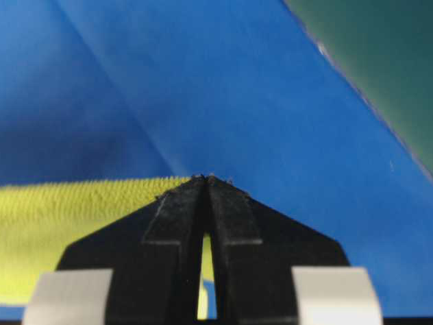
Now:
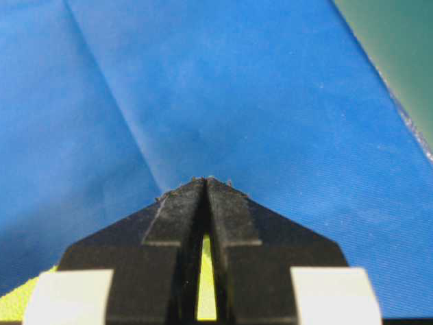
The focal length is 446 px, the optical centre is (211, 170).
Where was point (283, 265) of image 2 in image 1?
on the gripper
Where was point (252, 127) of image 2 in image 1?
[185, 46]
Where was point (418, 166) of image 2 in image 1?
[315, 62]
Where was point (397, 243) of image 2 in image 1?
[302, 117]
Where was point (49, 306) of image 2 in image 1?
on the gripper
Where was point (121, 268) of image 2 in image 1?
on the gripper
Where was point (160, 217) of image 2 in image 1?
on the gripper
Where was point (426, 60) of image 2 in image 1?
out of view
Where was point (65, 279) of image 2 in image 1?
on the gripper
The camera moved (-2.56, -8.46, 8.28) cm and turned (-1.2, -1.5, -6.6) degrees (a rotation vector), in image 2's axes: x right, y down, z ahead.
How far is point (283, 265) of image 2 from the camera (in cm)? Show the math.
In image 1: it moves with the camera, so can't triangulate
Depth ≈ 7.6 cm
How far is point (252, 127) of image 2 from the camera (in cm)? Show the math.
In image 1: (185, 46)
Lens distortion: small
Corrected for the turn = (185, 46) rotated by (1.2, 1.5, 6.6) degrees = (212, 34)
Parallax in y = 34 - 127 = -93 px
Pixels from centre = 34 - 170 = -136 px
Depth = (focal length * move down - pixels from centre * move ahead) / parallax = (446 * (-8.46) - (-136) * 8.28) / (-93) = (-3773.16 - (-1126.08)) / (-93) = -2647.08 / (-93) = 28.5 cm
